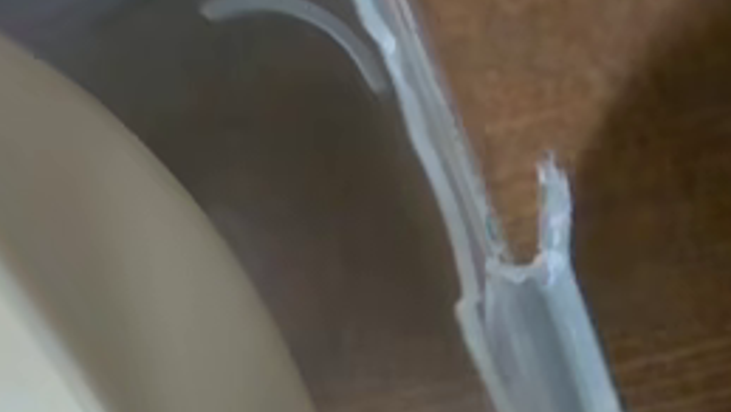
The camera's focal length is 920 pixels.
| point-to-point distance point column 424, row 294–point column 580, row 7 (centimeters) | 5.8 |
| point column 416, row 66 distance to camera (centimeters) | 17.4 |
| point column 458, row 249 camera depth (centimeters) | 17.3 |
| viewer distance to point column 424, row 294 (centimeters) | 17.5 |
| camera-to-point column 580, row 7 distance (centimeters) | 16.7 |
